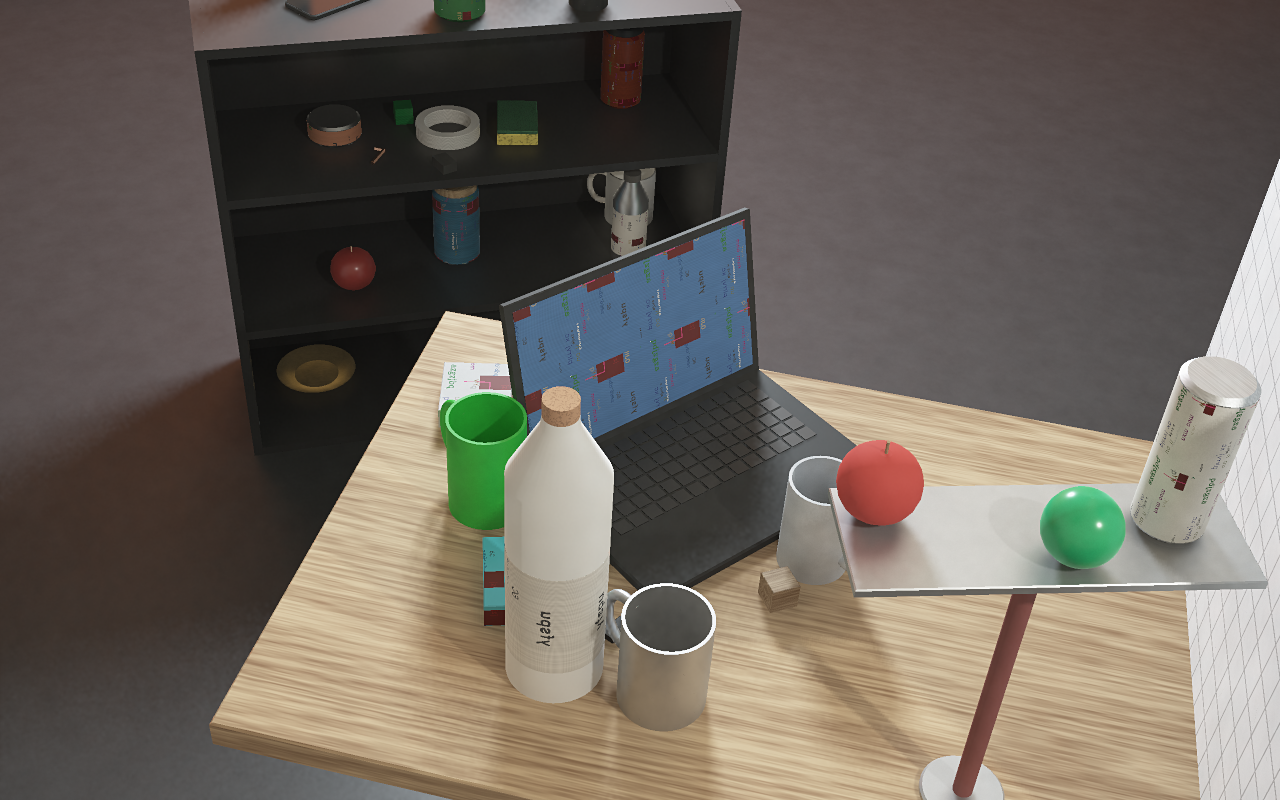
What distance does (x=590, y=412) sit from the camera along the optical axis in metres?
1.537

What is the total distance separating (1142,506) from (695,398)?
2.119ft

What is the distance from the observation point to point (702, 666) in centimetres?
125.9

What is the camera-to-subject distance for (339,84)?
2.489 m

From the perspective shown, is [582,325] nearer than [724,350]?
Yes

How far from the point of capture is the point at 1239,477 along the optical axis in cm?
133.8

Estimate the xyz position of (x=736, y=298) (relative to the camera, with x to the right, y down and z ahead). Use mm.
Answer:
(104, -110, 1612)

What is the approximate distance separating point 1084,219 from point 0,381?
7.405 feet

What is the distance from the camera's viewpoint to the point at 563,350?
1.486 metres

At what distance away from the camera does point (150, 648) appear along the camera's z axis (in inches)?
88.08

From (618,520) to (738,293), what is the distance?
0.985 feet

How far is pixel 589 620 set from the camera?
1.258m

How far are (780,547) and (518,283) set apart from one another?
3.990 ft

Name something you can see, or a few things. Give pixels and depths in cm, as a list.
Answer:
- laptop [671, 398]: 160.3 cm
- ball [1082, 527]: 99.9 cm

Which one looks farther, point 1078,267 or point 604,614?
point 1078,267

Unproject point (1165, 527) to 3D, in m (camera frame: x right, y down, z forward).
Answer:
(0.369, 0.089, 1.047)

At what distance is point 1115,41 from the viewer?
4016mm

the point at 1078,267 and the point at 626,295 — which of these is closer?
the point at 626,295
